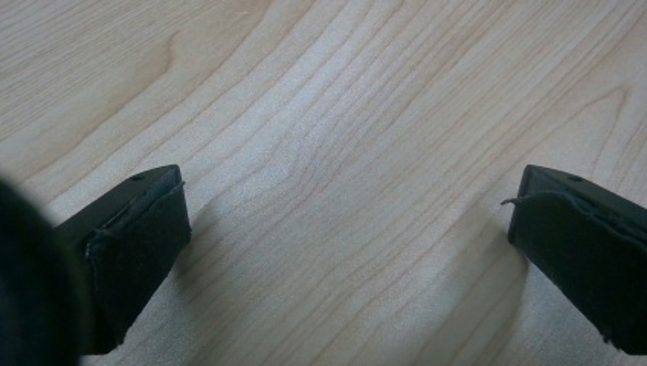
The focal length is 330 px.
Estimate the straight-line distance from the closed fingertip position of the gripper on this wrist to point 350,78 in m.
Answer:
0.042

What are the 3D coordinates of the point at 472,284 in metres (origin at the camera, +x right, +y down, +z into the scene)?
(0.042, 0.029, 0.094)

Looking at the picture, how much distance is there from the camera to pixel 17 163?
0.107m

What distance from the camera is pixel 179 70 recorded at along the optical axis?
0.124 m

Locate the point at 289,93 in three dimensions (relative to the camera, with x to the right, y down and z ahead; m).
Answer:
(-0.013, -0.032, 0.120)

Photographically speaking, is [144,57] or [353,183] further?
[144,57]

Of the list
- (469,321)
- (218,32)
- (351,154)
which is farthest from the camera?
(218,32)

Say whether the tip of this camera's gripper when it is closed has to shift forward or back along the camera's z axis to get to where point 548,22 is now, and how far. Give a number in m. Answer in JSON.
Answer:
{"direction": "forward", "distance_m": 0.025}

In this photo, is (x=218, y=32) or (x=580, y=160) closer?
(x=580, y=160)

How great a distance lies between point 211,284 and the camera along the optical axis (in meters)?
0.093

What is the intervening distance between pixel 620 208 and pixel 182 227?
0.094m

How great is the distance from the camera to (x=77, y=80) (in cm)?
12.1

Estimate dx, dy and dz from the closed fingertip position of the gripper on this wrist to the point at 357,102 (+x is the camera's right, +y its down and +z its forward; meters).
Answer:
(0.002, -0.031, 0.007)

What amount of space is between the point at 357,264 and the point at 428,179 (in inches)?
1.42

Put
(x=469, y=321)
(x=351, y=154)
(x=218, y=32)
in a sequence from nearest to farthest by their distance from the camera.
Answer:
1. (x=469, y=321)
2. (x=351, y=154)
3. (x=218, y=32)

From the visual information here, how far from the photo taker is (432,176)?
10.7cm

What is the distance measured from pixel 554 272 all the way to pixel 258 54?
11.7 cm

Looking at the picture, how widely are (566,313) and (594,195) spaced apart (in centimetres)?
4.4

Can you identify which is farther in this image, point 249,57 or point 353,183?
point 249,57

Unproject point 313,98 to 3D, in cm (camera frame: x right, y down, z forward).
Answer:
(-0.4, -3.1, 11.9)

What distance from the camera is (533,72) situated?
0.125 metres

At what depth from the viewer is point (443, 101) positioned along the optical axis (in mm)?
119

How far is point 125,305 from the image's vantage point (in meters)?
0.062

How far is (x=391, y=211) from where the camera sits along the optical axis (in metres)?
0.102

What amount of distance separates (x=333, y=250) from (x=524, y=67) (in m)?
0.102

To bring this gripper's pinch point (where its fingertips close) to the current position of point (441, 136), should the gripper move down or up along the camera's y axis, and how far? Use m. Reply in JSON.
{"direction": "up", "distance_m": 0.018}

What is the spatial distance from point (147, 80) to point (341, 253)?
9.5 centimetres
